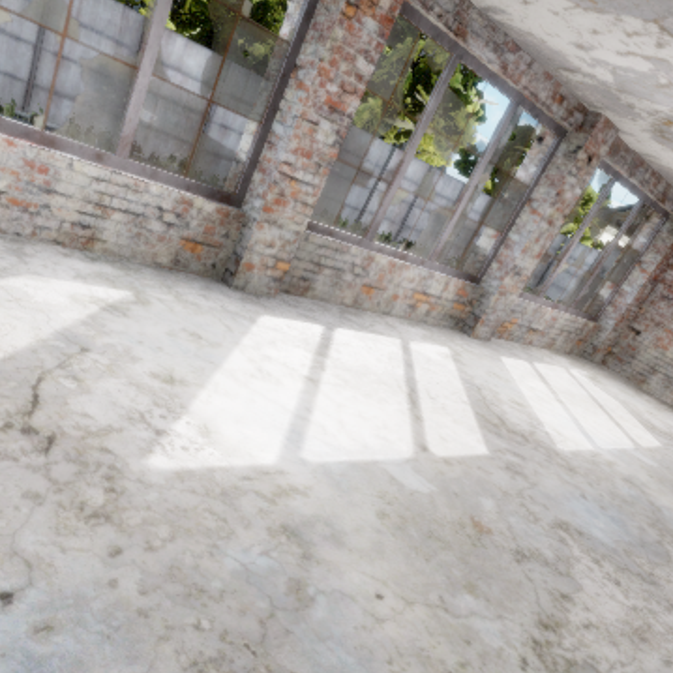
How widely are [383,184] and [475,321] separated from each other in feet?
64.8

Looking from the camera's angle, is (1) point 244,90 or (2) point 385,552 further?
(1) point 244,90

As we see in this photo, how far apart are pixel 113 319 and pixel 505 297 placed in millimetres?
6658

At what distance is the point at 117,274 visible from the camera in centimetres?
487

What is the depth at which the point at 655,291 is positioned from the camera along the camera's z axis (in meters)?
12.6

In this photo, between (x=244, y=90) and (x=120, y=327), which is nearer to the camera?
(x=120, y=327)

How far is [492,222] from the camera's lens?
30.6ft

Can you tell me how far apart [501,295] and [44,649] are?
8450 mm

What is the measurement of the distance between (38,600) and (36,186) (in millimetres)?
3732

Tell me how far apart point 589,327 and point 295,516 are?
1072 cm

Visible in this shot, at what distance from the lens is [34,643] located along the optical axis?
156cm

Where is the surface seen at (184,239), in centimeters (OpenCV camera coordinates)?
(-143, -87, 562)

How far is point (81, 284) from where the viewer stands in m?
4.33

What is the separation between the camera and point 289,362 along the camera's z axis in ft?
15.7

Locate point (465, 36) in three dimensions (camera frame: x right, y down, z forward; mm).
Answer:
(1225, -2907, 6673)

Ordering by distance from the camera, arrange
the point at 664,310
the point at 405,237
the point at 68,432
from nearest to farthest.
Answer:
the point at 68,432 → the point at 664,310 → the point at 405,237

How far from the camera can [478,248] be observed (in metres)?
9.41

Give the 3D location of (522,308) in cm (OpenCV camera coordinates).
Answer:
(292, -36, 1026)

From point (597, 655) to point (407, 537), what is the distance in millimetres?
1051

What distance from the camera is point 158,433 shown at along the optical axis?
2.93 meters

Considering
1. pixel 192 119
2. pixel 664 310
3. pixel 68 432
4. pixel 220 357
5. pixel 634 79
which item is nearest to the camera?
pixel 68 432

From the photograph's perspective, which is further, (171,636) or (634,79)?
(634,79)

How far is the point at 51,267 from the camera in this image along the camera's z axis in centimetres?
437
